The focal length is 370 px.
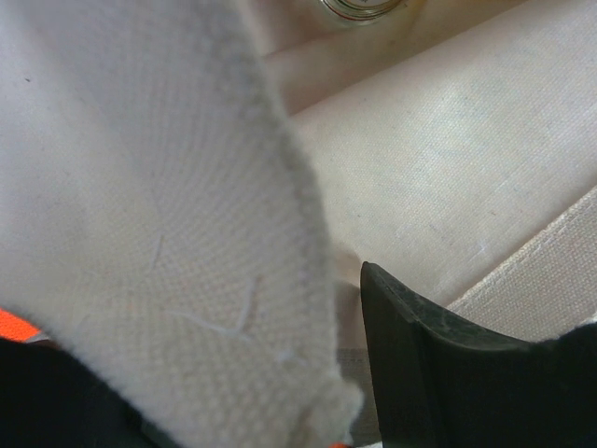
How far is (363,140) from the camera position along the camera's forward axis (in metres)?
0.186

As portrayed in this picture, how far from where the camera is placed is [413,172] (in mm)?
181

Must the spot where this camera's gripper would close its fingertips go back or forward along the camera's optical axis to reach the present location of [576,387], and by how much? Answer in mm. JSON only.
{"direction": "back", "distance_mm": 111}

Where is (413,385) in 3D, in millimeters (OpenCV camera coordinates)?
(26, 36, 81)

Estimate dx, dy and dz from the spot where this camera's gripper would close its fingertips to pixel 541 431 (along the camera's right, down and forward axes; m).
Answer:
(0.032, 0.008, -0.105)

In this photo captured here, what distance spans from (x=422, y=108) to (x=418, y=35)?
0.281 ft

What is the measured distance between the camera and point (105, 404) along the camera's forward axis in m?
0.059

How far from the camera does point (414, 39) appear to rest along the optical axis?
0.241m

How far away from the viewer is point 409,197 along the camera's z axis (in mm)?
178

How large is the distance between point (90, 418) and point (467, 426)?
6.2 centimetres

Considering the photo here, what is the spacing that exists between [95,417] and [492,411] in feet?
0.205

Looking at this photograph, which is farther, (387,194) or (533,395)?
(387,194)

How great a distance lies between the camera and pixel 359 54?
0.240 meters

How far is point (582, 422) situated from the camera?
3.8cm

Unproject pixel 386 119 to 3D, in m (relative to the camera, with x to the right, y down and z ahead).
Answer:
(0.045, -0.054, 0.186)

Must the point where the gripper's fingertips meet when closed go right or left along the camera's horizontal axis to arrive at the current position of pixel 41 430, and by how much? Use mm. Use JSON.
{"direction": "left", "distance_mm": 31}

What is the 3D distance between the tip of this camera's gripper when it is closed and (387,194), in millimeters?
63

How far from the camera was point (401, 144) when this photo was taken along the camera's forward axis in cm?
18.4

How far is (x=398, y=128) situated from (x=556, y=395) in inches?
6.34

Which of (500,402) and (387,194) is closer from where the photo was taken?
(500,402)

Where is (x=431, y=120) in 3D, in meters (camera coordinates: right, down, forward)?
(0.068, -0.054, 0.187)

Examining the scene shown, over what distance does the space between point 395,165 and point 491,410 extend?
14.1cm

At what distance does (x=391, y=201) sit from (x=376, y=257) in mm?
30

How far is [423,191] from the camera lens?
17.8 centimetres

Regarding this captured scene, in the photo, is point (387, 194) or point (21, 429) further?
point (387, 194)
